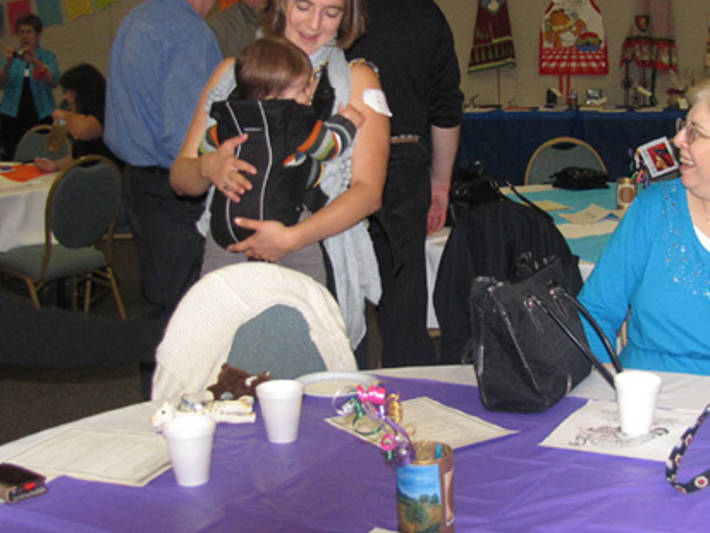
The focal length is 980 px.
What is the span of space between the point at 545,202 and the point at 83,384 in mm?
2176

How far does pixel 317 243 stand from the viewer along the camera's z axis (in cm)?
234

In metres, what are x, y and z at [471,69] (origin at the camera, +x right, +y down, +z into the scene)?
(1.17, -1.98, 9.83)

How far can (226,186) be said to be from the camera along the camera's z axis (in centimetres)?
226

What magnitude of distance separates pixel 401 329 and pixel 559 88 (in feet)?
24.0

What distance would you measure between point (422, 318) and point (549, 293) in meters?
1.10

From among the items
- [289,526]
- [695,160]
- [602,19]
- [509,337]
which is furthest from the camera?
[602,19]

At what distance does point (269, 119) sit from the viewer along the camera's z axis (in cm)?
218

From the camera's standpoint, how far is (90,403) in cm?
421

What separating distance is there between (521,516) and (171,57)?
90.1 inches

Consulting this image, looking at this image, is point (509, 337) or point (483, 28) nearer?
point (509, 337)

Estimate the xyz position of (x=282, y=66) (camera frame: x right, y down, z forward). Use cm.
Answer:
(-16, -45, 222)

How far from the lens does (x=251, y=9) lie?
13.3 ft

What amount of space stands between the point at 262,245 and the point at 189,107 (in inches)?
44.2

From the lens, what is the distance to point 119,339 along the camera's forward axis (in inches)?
75.3

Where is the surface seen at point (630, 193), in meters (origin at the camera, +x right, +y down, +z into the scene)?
(1.13, -0.30, 3.95)

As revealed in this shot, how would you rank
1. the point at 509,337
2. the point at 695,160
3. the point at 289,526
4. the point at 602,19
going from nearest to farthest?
1. the point at 289,526
2. the point at 509,337
3. the point at 695,160
4. the point at 602,19

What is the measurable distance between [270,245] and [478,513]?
1.03 metres

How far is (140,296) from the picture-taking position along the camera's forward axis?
20.3 ft

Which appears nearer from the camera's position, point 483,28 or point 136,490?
point 136,490

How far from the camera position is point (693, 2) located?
9.06 metres

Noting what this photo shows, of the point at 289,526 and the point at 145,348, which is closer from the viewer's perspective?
the point at 289,526

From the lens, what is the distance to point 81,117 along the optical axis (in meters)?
6.56
